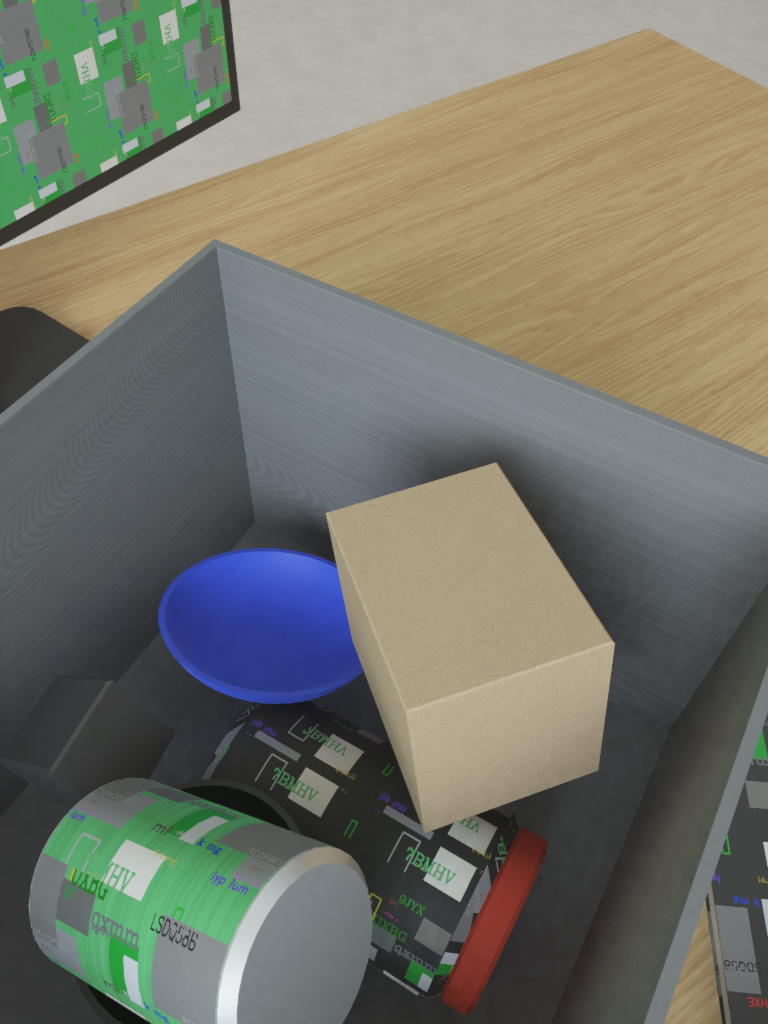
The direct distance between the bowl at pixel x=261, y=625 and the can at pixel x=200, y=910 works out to 19.7 cm.
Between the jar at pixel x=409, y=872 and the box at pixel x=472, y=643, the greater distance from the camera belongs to the jar.
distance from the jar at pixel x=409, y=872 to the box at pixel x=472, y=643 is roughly 12.4 cm
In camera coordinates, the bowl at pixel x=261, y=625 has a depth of 46.4 cm.
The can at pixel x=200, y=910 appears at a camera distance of 27.9 cm.
